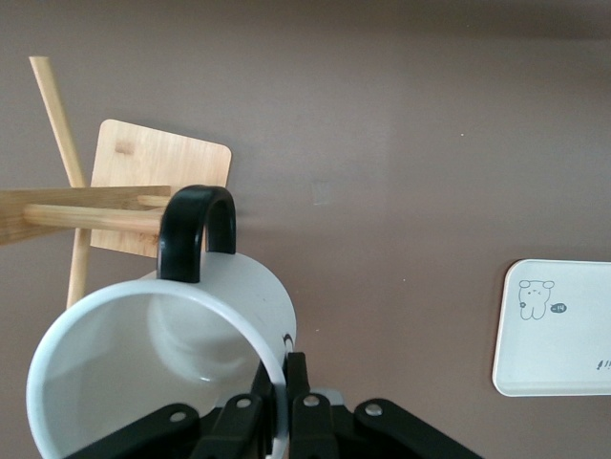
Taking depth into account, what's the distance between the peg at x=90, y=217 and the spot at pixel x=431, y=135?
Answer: roughly 45.3 cm
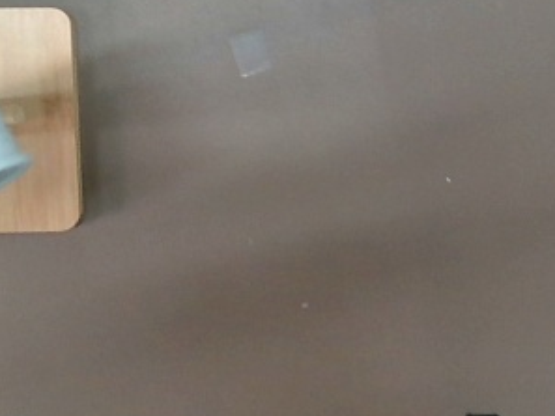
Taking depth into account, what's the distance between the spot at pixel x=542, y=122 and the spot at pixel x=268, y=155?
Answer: roughly 20.8 cm
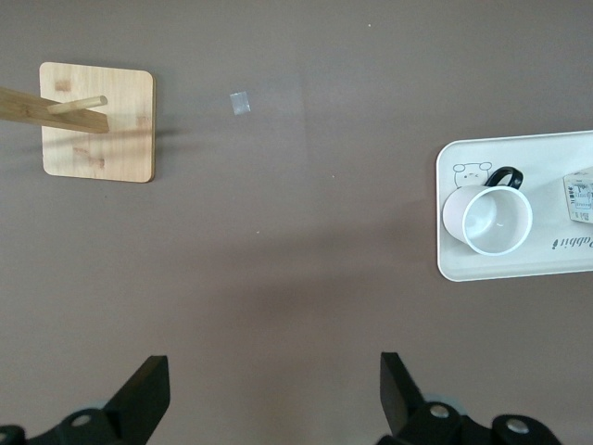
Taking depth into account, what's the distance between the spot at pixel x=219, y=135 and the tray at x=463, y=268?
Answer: roughly 43.4 cm
